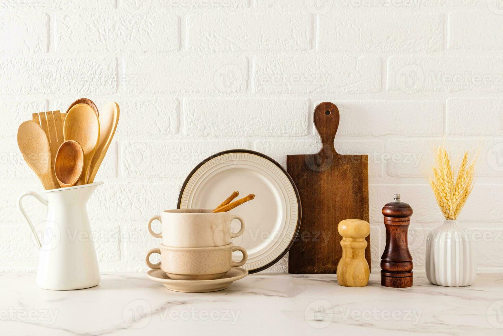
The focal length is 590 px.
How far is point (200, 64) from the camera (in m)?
1.175
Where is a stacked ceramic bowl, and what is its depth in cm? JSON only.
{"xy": [196, 244], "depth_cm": 98.7}
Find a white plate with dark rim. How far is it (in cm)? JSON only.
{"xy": [256, 212], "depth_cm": 115.4}
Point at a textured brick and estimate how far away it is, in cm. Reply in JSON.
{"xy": [389, 117], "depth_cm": 117.5}
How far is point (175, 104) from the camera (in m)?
1.173
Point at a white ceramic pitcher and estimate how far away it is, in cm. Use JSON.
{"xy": [65, 239], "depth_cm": 100.2}
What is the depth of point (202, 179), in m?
1.132
